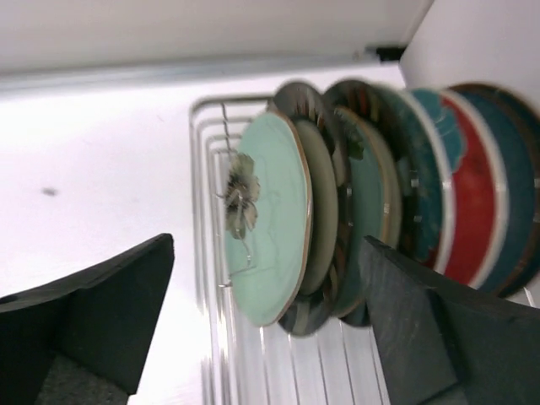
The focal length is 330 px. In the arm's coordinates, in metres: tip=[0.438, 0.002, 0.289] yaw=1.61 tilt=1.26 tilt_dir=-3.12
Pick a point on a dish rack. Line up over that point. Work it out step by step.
Dish rack: at (254, 364)
Going straight down, the gripper lands at: (261, 289)
Gap right in the image ≈ -0.007 m
Gap up in the image ≈ -0.069 m
Image right, in the arm's axes = (cos(yaw), sin(yaw)) = (cos(1.61), sin(1.61)) = (-0.039, 0.999)
Image up, in the arm's axes = (-sin(yaw), cos(yaw)) = (-0.999, -0.039)
Move = gap right · image right + gap up · image up = -0.007 · (-0.039, 0.999) + (-0.069) · (-0.999, -0.039) = (0.069, -0.004) m
Target = tip + move = (0.438, 0.002) + (0.069, -0.004) = (0.507, -0.002) m
Distance to move = √(0.069² + (-0.004)²) = 0.069 m
Lined up before moving (within 0.02 m)? 0.069 ≥ 0.02, so no
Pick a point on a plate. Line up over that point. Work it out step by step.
Plate: at (268, 173)
Going straight down, the gripper lands at: (261, 289)
Gap right in the image ≈ 0.004 m
Gap up in the image ≈ 0.097 m
Image right, in the arm's axes = (cos(yaw), sin(yaw)) = (cos(1.61), sin(1.61)) = (-0.039, 0.999)
Image up, in the arm's axes = (-sin(yaw), cos(yaw)) = (-0.999, -0.039)
Move = gap right · image right + gap up · image up = 0.004 · (-0.039, 0.999) + 0.097 · (-0.999, -0.039) = (-0.097, 0.000) m
Target = tip + move = (0.438, 0.002) + (-0.097, 0.000) = (0.341, 0.002) m
Distance to move = √((-0.097)² + 0.000²) = 0.097 m
Lined up before moving (within 0.02 m)? 0.097 ≥ 0.02, so no
